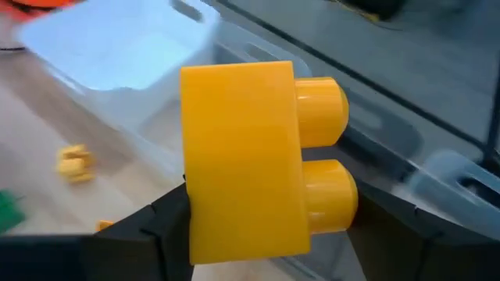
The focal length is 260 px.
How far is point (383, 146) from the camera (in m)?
0.303
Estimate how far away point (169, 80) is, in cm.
30.5
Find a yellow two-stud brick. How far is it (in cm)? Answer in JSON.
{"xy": [243, 165], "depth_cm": 8.6}
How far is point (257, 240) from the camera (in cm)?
8.4
